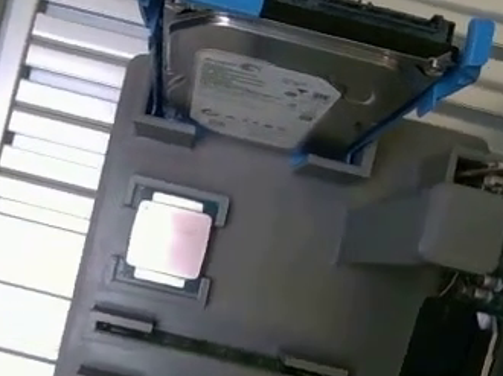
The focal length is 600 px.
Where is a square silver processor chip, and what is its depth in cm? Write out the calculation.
Location: (168, 235)
Edges: (130, 235), (204, 251)
Size in the image = √((204 - 130)² + (251 - 235)²) = 76 px
Physical size ≈ 4.2 cm
Depth = focal length × physical size / size in the image = 600 × 4.2 / 76 = 33.2 cm
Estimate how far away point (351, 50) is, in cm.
20.2
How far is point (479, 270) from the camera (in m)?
0.211
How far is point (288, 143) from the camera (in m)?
0.324
